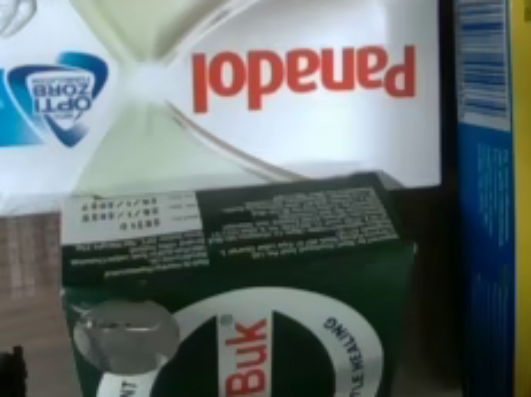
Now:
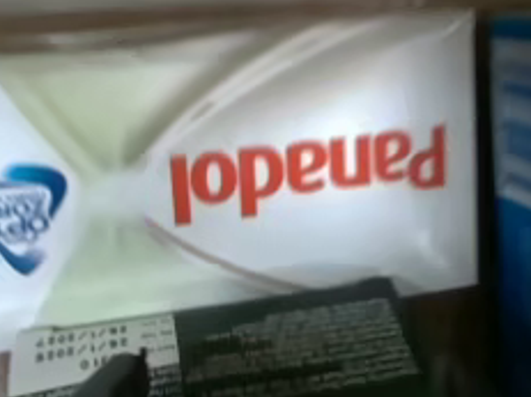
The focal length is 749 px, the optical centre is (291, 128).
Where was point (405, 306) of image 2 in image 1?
[387, 197]
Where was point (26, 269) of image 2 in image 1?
[70, 142]
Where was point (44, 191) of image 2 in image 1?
[90, 76]
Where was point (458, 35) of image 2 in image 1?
out of view
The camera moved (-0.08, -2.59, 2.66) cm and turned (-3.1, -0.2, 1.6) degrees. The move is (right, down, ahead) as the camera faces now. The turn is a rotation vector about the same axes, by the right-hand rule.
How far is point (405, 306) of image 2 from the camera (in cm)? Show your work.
In image 1: (387, 197)
Lens distortion: small
With the camera's turn undone = (387, 197) rotated by (3.1, 0.2, -1.6) degrees = (391, 154)
Shift in y = 154 − 306 = -152 px
Pixels from centre = 154 − 128 = 26 px
Depth = (focal length × move down − pixels from centre × move ahead) / shift = (749 × (-2.59) − 26 × 2.66) / (-152) = (-1939.91 − 69.16) / (-152) = -2009.07 / (-152) = 13.2 cm
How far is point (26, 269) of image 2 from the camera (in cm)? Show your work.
In image 1: (70, 142)
Lens distortion: small
With the camera's turn undone = (70, 142) rotated by (3.1, 0.2, -1.6) degrees = (73, 108)
Shift in y = 108 − 269 = -161 px
Pixels from centre = 108 − 128 = -20 px
Depth = (focal length × move down − pixels from centre × move ahead) / shift = (749 × (-2.59) − (-20) × 2.66) / (-161) = (-1939.91 − (-53.2)) / (-161) = -1886.71 / (-161) = 11.7 cm
